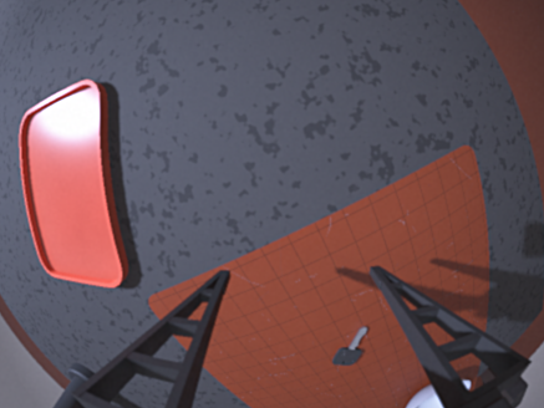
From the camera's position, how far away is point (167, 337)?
7.6cm

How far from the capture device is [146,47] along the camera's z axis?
137 mm

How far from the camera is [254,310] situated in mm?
180

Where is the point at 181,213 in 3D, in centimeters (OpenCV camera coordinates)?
(-6.7, 0.7, 16.4)

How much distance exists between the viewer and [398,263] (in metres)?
0.167

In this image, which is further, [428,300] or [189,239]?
[189,239]

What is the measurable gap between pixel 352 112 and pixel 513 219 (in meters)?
0.219

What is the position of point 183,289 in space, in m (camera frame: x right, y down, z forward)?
(-0.075, 0.071, 0.178)

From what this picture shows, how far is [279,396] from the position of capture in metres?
0.209

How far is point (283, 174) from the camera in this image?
15.6 centimetres

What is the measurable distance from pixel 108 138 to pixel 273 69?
0.138m

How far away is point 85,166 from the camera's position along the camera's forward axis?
156mm

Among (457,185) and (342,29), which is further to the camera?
(457,185)

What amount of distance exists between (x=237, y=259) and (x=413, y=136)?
16.1 cm

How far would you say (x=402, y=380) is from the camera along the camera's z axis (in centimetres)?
20.4

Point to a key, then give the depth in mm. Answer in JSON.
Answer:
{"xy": [350, 351], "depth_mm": 185}

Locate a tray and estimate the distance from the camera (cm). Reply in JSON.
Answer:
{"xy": [72, 187], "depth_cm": 16.0}

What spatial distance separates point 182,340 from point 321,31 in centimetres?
28.9
